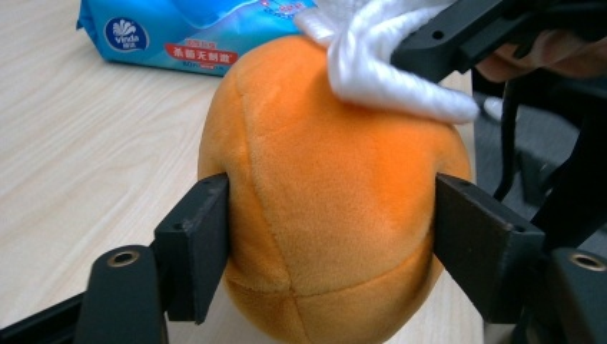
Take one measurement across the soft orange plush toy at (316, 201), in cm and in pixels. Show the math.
Actual span ≈ 6.8 cm
Edge pixels: (247, 316), (372, 109)
Apparent span = √((372 − 247)² + (316 − 109)²) = 242 px
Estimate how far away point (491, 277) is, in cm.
6.8
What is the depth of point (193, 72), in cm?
28.9
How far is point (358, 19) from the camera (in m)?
0.082
